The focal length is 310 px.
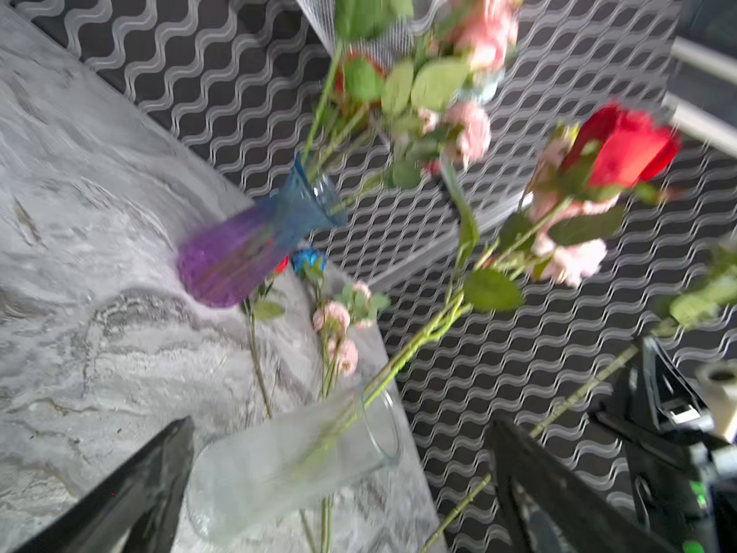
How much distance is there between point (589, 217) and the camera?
9.49 inches

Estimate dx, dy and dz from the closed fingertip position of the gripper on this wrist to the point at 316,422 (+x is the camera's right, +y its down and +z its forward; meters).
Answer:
(-0.039, 0.076, 0.187)

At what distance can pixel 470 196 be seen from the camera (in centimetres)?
91.8

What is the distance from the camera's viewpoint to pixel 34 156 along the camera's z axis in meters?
0.29

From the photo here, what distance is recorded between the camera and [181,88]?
0.50 metres

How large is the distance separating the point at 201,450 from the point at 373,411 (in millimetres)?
193

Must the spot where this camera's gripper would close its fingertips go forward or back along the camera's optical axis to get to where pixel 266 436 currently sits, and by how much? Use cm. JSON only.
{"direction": "forward", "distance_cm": 20.0}

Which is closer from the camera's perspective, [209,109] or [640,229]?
[209,109]

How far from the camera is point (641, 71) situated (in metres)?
0.77

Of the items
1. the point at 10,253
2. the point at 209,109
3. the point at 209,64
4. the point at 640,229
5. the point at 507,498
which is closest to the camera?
the point at 507,498

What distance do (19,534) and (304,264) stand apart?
0.51m

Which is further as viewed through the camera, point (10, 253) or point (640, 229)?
point (640, 229)

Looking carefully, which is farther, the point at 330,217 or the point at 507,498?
the point at 330,217

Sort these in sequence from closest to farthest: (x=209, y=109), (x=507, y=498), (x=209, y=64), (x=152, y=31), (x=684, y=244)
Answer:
(x=507, y=498), (x=152, y=31), (x=209, y=64), (x=209, y=109), (x=684, y=244)

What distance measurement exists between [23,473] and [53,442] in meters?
0.02

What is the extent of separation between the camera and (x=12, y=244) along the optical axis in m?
0.25

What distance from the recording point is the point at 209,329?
0.40m

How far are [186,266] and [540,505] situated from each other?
425 mm

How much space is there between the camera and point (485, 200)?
0.94 metres

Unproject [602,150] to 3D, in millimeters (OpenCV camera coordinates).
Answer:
(147, -75, 206)

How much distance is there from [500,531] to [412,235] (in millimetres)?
692

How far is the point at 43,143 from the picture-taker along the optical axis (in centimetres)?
30.6

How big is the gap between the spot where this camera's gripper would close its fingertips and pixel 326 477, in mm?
203

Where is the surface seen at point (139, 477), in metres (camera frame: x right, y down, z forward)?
(-0.053, 0.043, 0.069)

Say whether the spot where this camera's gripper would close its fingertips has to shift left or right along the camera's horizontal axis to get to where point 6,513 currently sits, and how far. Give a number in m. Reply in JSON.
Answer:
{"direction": "left", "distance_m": 0.227}

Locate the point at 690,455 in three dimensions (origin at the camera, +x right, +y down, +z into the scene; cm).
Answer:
(27.0, 14.0, 29.5)

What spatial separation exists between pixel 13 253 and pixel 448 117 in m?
0.48
